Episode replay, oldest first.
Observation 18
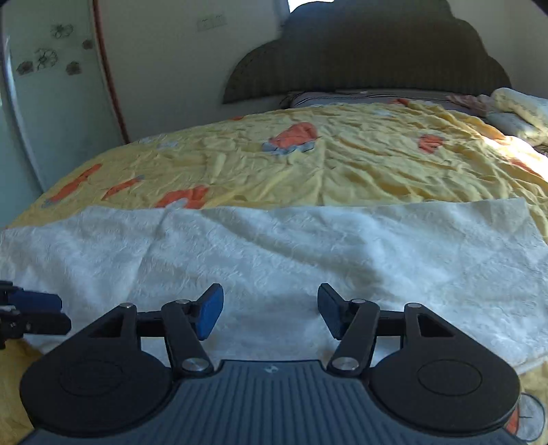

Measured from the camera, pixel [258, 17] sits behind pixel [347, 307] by 38.3 in.
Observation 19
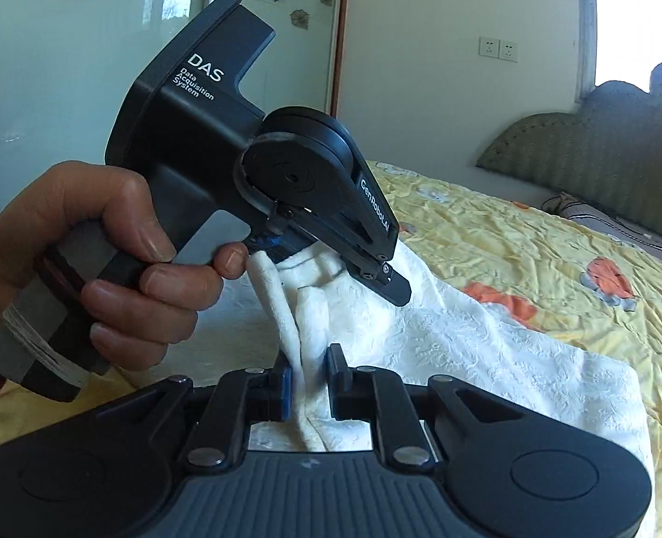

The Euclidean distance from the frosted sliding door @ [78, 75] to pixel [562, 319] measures 42.3 in.
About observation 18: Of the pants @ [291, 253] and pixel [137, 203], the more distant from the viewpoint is pixel [137, 203].
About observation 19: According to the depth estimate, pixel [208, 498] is 1.7 in from the camera.
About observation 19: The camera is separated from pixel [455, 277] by 13.2 in.
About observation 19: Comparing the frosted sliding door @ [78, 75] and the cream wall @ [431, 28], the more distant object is the cream wall.
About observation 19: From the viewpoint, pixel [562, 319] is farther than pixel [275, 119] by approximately 6.5 in.
